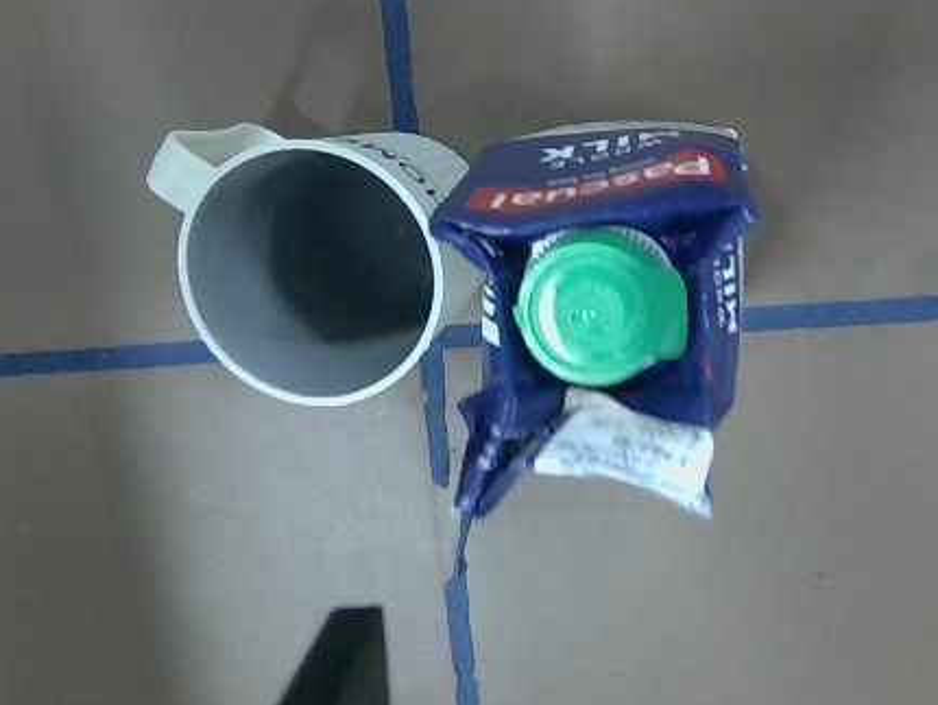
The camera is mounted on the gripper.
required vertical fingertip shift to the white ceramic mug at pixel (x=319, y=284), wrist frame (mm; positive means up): 25
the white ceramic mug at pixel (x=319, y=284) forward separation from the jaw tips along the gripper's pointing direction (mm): 225
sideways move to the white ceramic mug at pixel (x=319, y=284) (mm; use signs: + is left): 125
